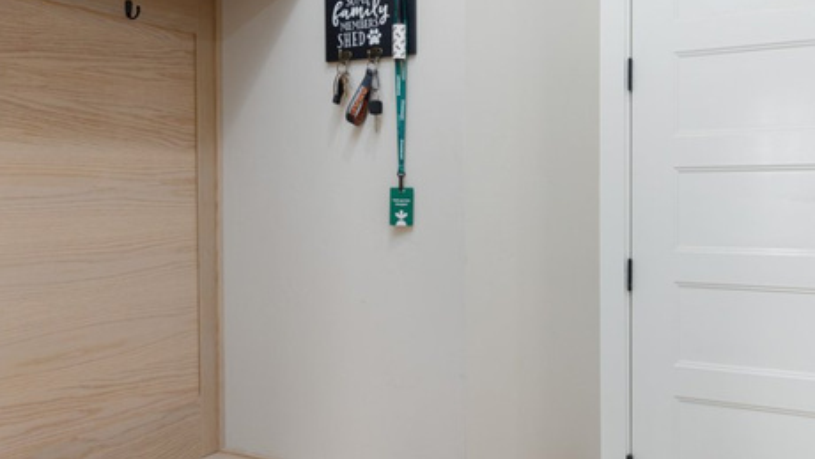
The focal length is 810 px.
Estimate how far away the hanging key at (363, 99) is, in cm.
180.8
